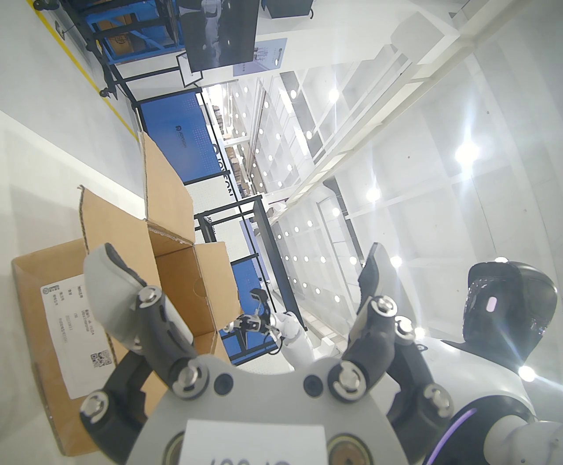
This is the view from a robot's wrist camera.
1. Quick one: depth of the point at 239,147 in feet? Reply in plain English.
From the lens, the point at 239,147 is about 20.2 feet away.
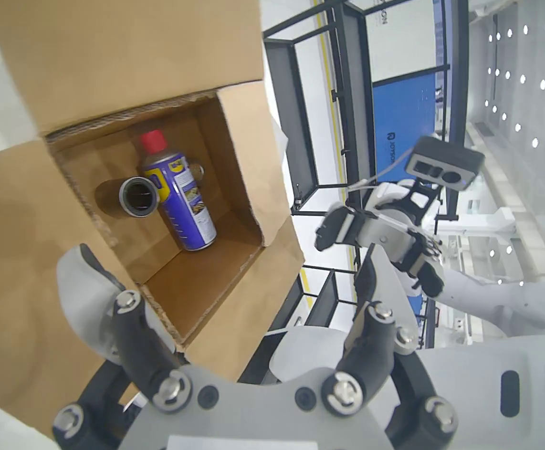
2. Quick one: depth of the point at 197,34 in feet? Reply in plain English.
From the lens, the point at 197,34 is about 0.7 feet away.
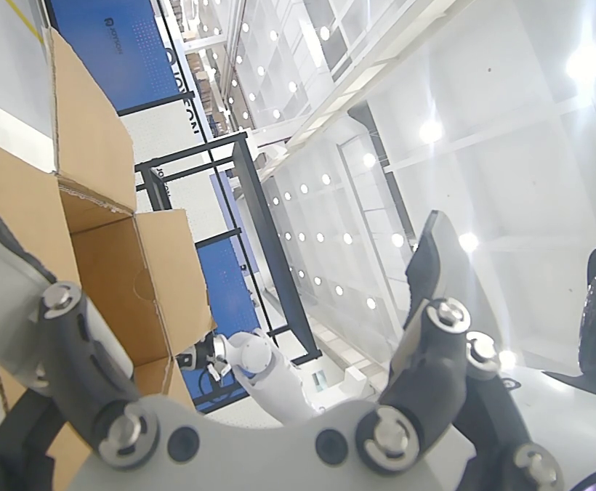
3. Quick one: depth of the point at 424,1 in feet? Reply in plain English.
From the lens, the point at 424,1 is about 13.8 feet away.
